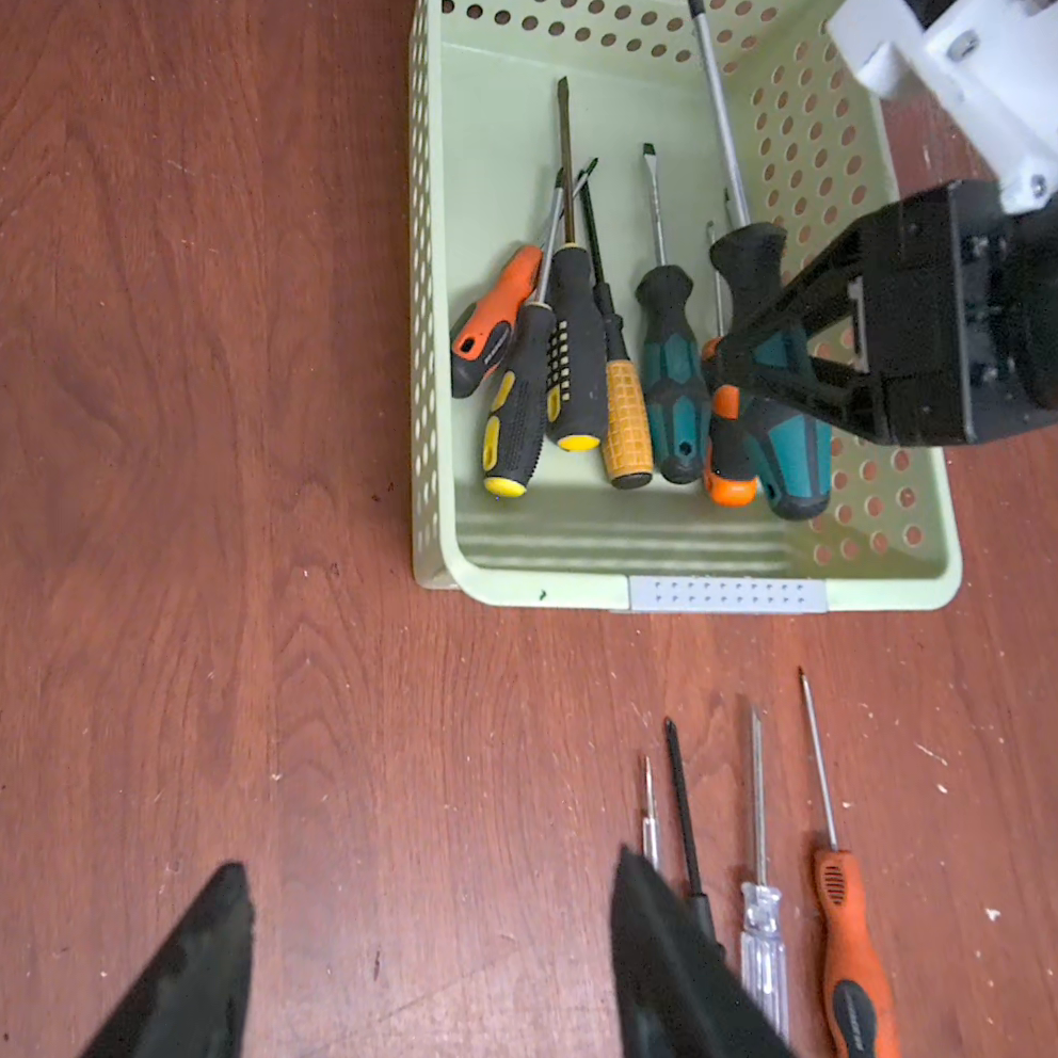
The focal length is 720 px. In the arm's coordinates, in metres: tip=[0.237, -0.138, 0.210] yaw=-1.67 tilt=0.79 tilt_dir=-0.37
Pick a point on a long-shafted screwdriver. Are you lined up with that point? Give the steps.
Long-shafted screwdriver: pixel (855, 978)
Spot straight below the gripper: (312, 754)
Error right in the image ≈ 0.224 m
Error up in the image ≈ -0.086 m
Image right, in the arm's axes = (cos(yaw), sin(yaw)) = (cos(-1.67), sin(-1.67)) = (-0.099, -0.995)
Image up, in the arm's axes = (-sin(yaw), cos(yaw)) = (0.995, -0.099)
Move = error right · image right + error up · image up = 0.224 · (-0.099, -0.995) + (-0.086) · (0.995, -0.099) = (-0.108, -0.214) m
New position = tip + move = (0.237, -0.138) + (-0.108, -0.214) = (0.129, -0.352) m
Length of the move = √((-0.108)² + (-0.214)²) = 0.240 m
Lined up (within 0.02 m)? 0.240 ≥ 0.02, so no
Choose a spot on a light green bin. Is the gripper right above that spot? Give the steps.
Light green bin: pixel (514, 22)
Spot straight below the gripper: (312, 754)
Error right in the image ≈ 0.087 m
Error up in the image ≈ 0.336 m
Image right, in the arm's axes = (cos(yaw), sin(yaw)) = (cos(-1.67), sin(-1.67)) = (-0.099, -0.995)
Image up, in the arm's axes = (-sin(yaw), cos(yaw)) = (0.995, -0.099)
Move = error right · image right + error up · image up = 0.087 · (-0.099, -0.995) + 0.336 · (0.995, -0.099) = (0.326, -0.120) m
New position = tip + move = (0.237, -0.138) + (0.326, -0.120) = (0.563, -0.258) m
Length of the move = √(0.326² + (-0.120)²) = 0.347 m
Lined up (within 0.02 m)? 0.347 ≥ 0.02, so no
